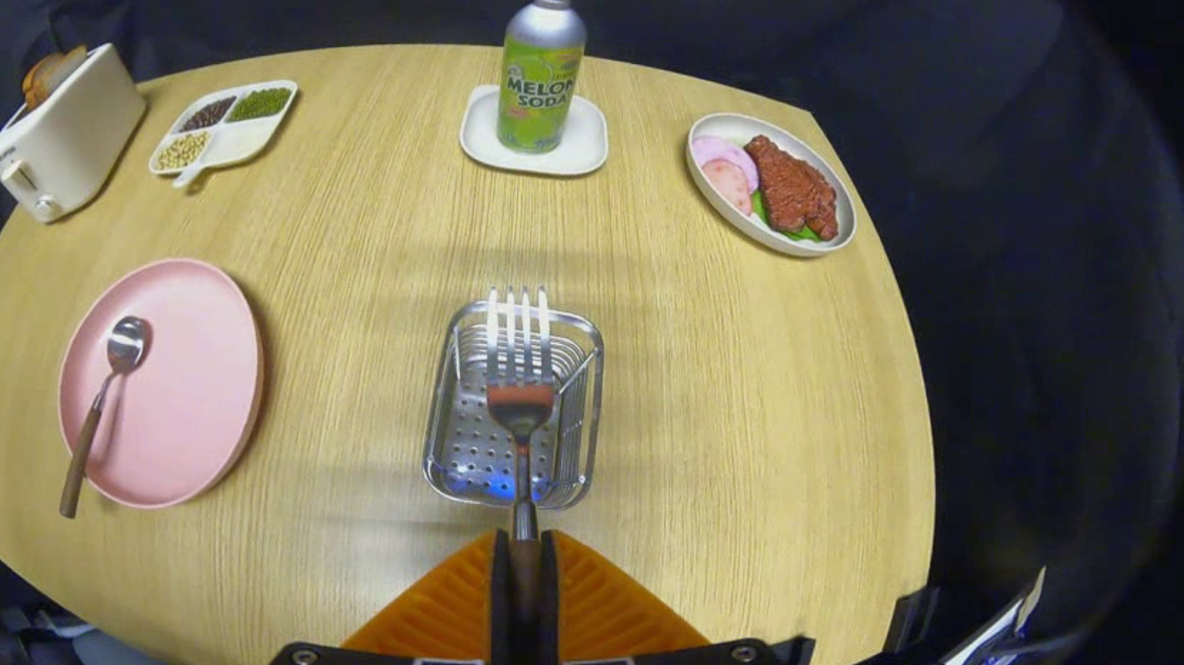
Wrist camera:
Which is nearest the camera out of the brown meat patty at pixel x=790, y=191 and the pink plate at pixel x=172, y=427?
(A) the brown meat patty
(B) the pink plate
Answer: B
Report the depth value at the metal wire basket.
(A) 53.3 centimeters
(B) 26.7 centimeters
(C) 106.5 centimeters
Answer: B
